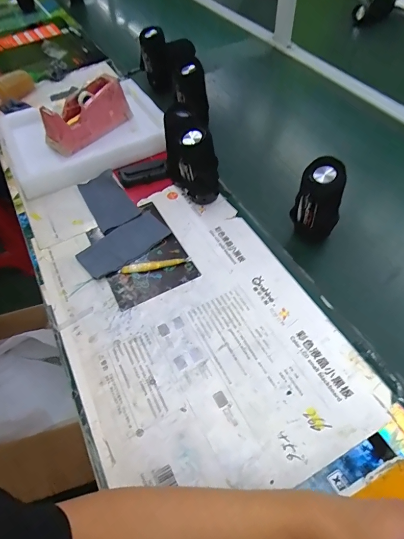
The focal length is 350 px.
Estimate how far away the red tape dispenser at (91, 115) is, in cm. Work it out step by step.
Edge pixels: (45, 140), (125, 98)
Actual size ≈ 20.9 cm
Size in the image = √((125 - 45)² + (140 - 98)²) = 90 px
Depth = focal length · actual size / size in the image = 350 · 20.9 / 90 = 81.3 cm
